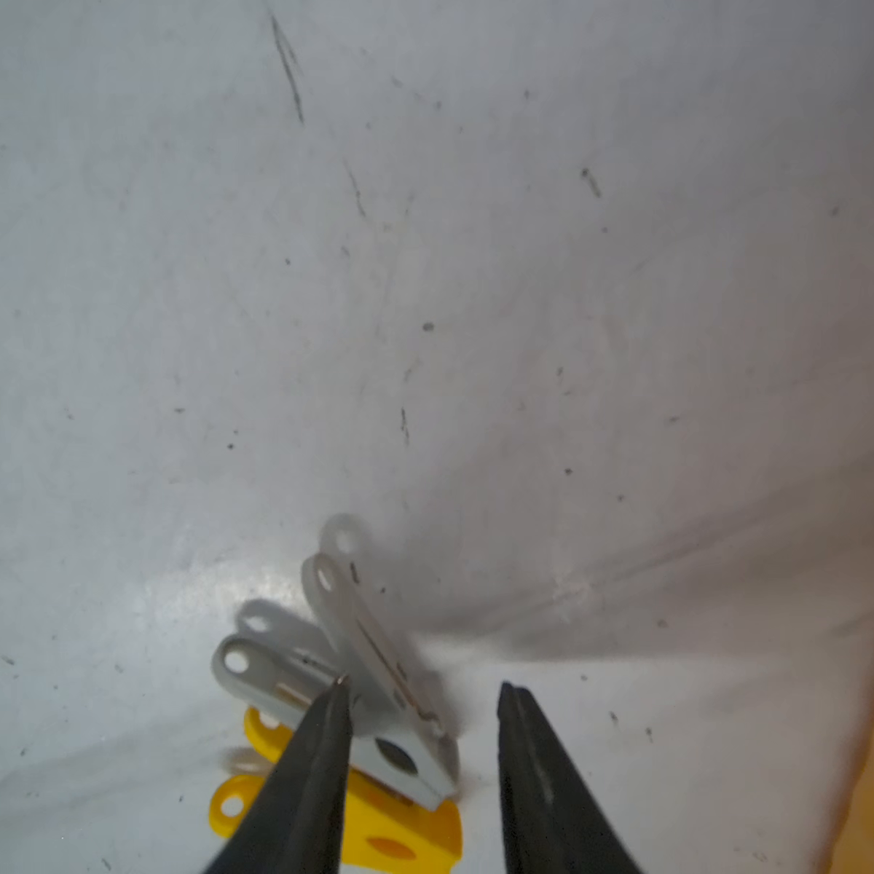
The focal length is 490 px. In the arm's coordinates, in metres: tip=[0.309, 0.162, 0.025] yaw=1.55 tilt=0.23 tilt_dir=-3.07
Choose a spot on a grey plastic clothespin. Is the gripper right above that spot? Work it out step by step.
Grey plastic clothespin: at (374, 642)
Where the gripper would land: (432, 671)
Error right in the image ≈ -0.012 m
Error up in the image ≈ 0.009 m
Image right, in the arm's axes = (cos(yaw), sin(yaw)) = (cos(1.55), sin(1.55)) = (0.021, 1.000)
Image up, in the arm's axes = (-sin(yaw), cos(yaw)) = (-1.000, 0.021)
Move = error right · image right + error up · image up = -0.012 · (0.021, 1.000) + 0.009 · (-1.000, 0.021) = (-0.009, -0.012) m
Target = tip + move = (0.309, 0.162) + (-0.009, -0.012) = (0.300, 0.150) m
Distance to move = √((-0.009)² + (-0.012)²) = 0.015 m
Lined up (within 0.02 m)? 0.015 < 0.02, so yes
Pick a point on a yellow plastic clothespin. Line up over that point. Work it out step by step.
Yellow plastic clothespin: at (394, 837)
Where the gripper would land: (432, 671)
Error right in the image ≈ -0.007 m
Error up in the image ≈ -0.031 m
Image right, in the arm's axes = (cos(yaw), sin(yaw)) = (cos(1.55), sin(1.55)) = (0.021, 1.000)
Image up, in the arm's axes = (-sin(yaw), cos(yaw)) = (-1.000, 0.021)
Move = error right · image right + error up · image up = -0.007 · (0.021, 1.000) + (-0.031) · (-1.000, 0.021) = (0.031, -0.008) m
Target = tip + move = (0.309, 0.162) + (0.031, -0.008) = (0.340, 0.154) m
Distance to move = √(0.031² + (-0.008)²) = 0.032 m
Lined up to begin with (within 0.02 m)? 0.032 ≥ 0.02, so no
